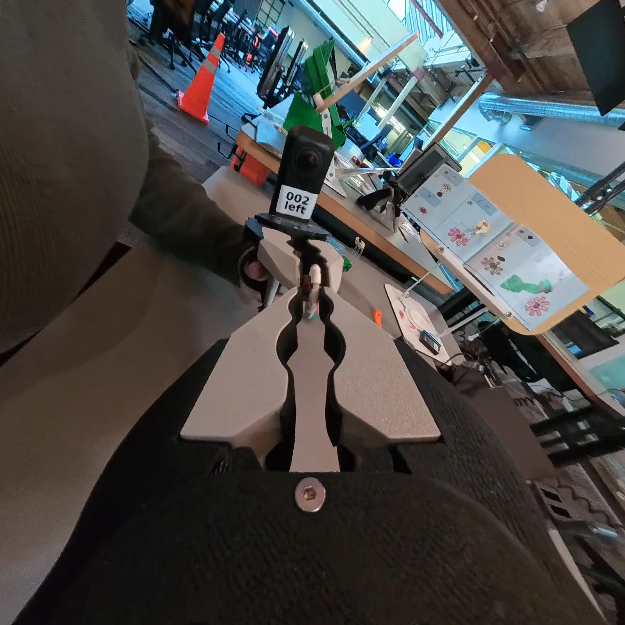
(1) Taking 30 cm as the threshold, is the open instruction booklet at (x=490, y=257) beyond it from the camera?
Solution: yep
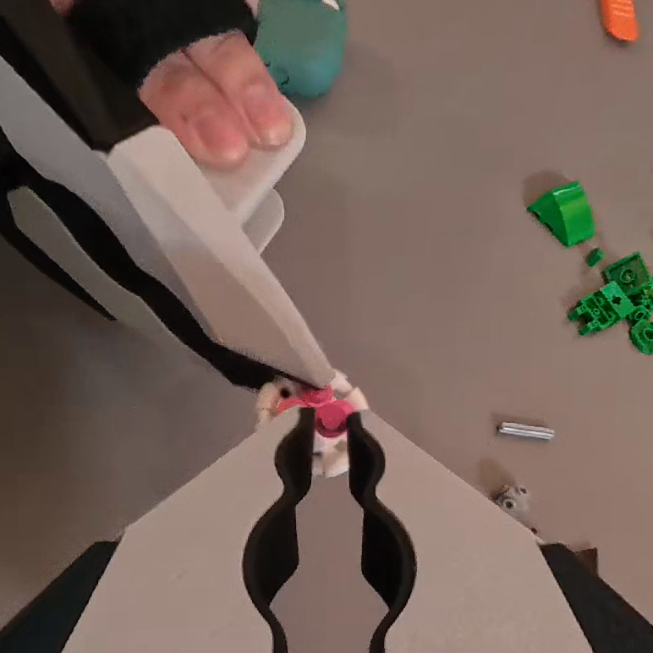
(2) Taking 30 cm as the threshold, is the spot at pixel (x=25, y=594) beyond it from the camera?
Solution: nope
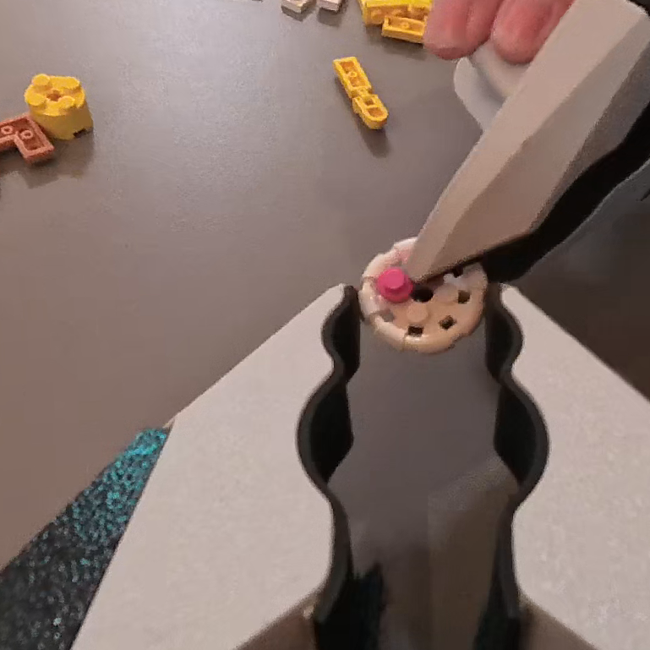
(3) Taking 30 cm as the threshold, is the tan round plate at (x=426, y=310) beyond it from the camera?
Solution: nope
